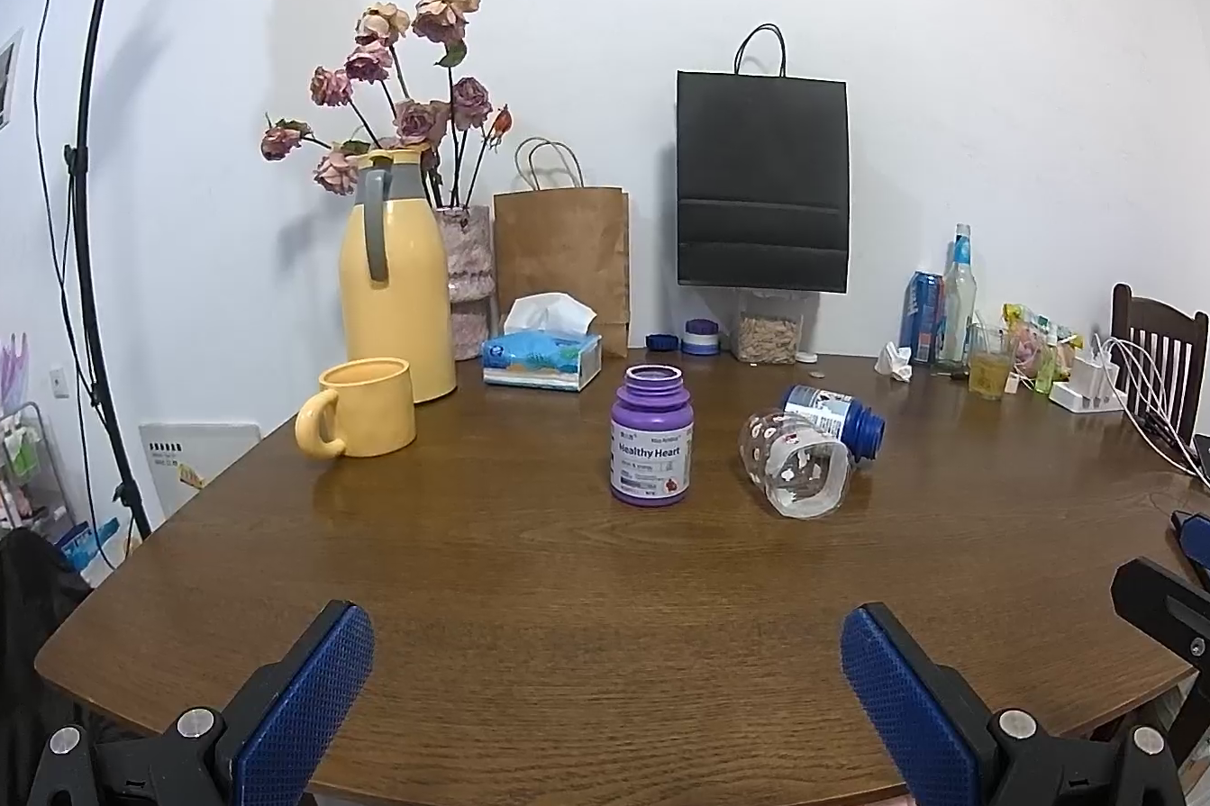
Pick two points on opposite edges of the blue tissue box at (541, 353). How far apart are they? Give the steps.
Real size ≈ 7.1 cm
Opposite edges: (539, 387), (543, 332)
Apparent size = √((543 − 539)² + (387 − 332)²) = 55 px
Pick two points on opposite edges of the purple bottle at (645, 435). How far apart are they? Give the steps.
Real size ≈ 6.0 cm
Opposite edges: (611, 435), (692, 435)
Apparent size = 692 − 611 = 81 px
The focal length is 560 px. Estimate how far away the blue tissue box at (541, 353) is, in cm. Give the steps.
Depth = focal length × real size ÷ apparent size = 560 × 7.1 ÷ 55 = 72.3 cm
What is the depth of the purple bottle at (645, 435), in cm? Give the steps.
Depth = focal length × real size ÷ apparent size = 560 × 6.0 ÷ 81 = 41.5 cm
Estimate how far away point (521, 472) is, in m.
0.480
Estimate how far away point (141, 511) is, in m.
0.696
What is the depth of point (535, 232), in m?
0.801
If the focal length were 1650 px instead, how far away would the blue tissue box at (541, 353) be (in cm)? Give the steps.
Depth = focal length × real size ÷ apparent size = 1650 × 7.1 ÷ 55 = 213.0 cm
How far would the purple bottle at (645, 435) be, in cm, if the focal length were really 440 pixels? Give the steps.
Depth = focal length × real size ÷ apparent size = 440 × 6.0 ÷ 81 = 32.6 cm
